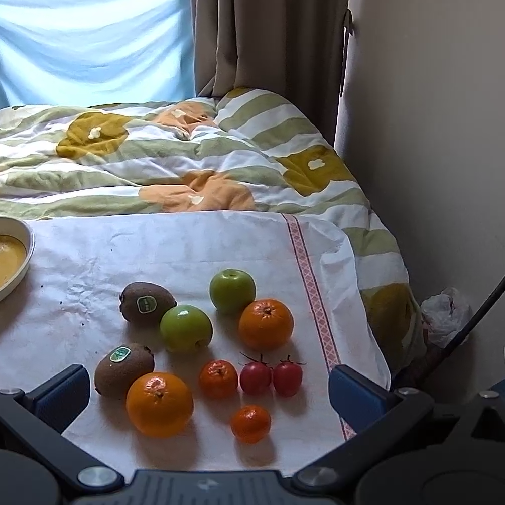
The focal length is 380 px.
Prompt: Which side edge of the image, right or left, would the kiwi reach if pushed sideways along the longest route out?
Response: right

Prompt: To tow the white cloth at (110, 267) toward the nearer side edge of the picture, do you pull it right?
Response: no

